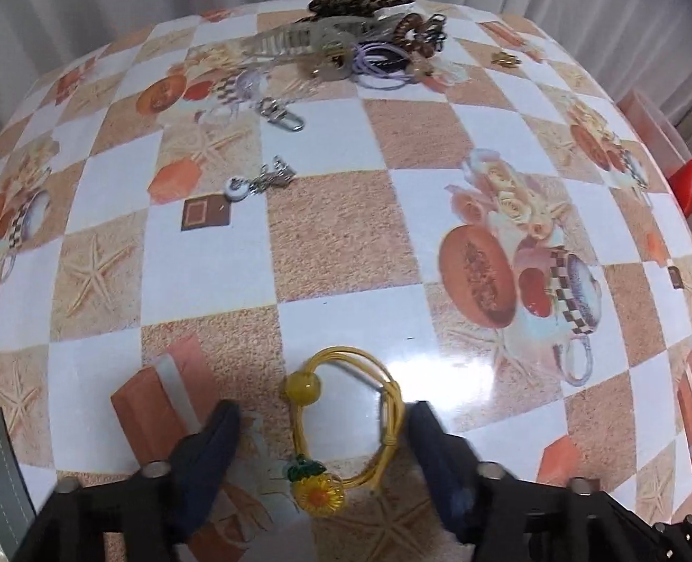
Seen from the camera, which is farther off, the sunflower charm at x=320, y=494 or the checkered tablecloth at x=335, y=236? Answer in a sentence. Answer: Between the sunflower charm at x=320, y=494 and the checkered tablecloth at x=335, y=236, the object deeper in the scene is the checkered tablecloth.
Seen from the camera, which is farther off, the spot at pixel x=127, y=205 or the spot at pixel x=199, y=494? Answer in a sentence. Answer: Between the spot at pixel x=127, y=205 and the spot at pixel x=199, y=494, the object deeper in the scene is the spot at pixel x=127, y=205.
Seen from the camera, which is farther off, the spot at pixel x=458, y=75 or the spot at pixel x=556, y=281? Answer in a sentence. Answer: Between the spot at pixel x=458, y=75 and the spot at pixel x=556, y=281, the object deeper in the scene is the spot at pixel x=458, y=75.
